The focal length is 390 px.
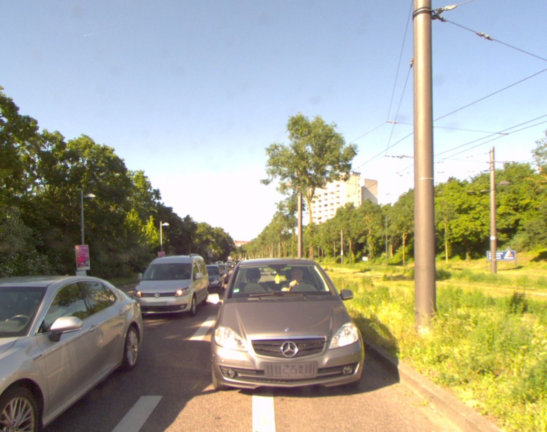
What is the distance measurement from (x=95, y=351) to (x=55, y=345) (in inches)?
31.0

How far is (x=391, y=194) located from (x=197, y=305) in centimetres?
1748

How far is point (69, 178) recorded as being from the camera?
27529 millimetres

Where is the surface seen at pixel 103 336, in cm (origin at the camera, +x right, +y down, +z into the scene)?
(-207, 144, 438)

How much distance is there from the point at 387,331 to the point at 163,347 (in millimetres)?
4238

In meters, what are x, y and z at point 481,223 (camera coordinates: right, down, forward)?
(24.18, 1.16, 48.16)

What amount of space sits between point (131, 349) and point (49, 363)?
229cm

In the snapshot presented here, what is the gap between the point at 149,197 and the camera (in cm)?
5461

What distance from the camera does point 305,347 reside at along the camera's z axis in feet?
13.2

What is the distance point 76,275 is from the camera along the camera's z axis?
1097 inches

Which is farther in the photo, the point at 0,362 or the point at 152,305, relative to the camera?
the point at 152,305

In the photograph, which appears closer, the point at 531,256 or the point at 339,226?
the point at 531,256

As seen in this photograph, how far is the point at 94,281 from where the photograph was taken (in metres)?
29.4

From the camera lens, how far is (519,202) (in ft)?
163

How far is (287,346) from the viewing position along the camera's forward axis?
4054 mm

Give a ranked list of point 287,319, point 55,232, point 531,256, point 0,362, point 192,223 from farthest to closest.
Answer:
point 192,223 > point 531,256 > point 55,232 > point 287,319 > point 0,362

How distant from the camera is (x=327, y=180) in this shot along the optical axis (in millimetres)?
18266

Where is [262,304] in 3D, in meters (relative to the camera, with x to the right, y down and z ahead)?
(-0.17, 1.16, 4.96)

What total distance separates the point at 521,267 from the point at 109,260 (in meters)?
40.9

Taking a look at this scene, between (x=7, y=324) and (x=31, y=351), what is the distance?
5.05ft

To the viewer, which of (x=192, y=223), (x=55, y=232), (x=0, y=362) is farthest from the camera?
(x=192, y=223)

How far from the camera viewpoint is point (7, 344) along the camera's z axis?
315 cm

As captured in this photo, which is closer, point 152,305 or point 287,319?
point 287,319
